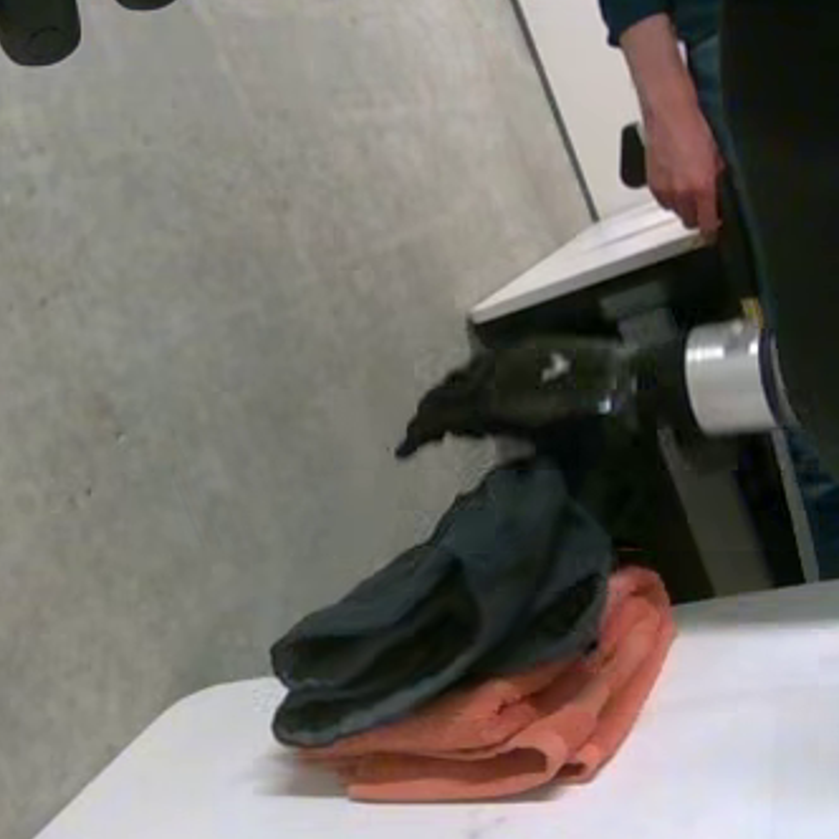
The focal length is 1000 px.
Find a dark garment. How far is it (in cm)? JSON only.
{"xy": [504, 590], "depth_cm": 55.7}
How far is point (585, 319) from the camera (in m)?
1.837
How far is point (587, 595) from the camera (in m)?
0.573
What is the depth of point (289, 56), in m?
1.486
